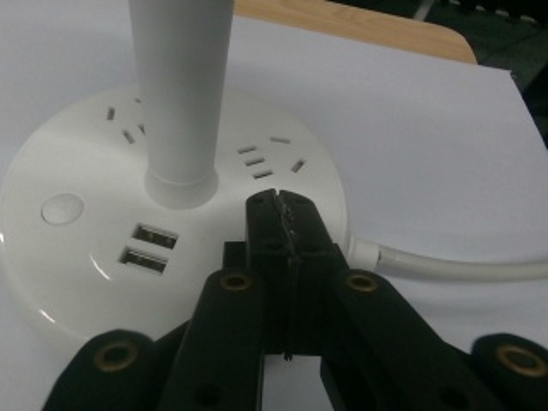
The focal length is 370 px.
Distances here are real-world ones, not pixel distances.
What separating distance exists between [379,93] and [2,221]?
8.14 inches

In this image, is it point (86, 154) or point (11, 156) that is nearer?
point (86, 154)

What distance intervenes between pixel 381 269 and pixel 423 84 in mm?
147

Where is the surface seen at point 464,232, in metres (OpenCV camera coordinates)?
(0.088, 0.012, 0.180)

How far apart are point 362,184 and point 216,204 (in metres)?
0.09

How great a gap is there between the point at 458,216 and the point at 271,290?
0.14 m

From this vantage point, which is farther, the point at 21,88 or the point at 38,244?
the point at 21,88

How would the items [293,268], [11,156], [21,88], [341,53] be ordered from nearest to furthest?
[293,268]
[11,156]
[21,88]
[341,53]

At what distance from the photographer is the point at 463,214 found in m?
0.19

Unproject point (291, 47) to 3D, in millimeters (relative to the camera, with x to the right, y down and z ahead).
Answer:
(11, -104, 245)

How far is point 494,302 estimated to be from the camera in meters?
0.16

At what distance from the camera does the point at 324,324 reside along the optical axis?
0.256 feet

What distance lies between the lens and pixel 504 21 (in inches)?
81.15

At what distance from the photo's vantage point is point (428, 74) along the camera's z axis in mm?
255

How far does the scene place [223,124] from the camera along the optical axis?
0.15m

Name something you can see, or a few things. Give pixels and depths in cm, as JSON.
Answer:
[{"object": "white button", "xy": [62, 208], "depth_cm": 11.0}]

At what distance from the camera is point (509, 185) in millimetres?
205

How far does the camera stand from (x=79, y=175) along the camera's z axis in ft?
0.39
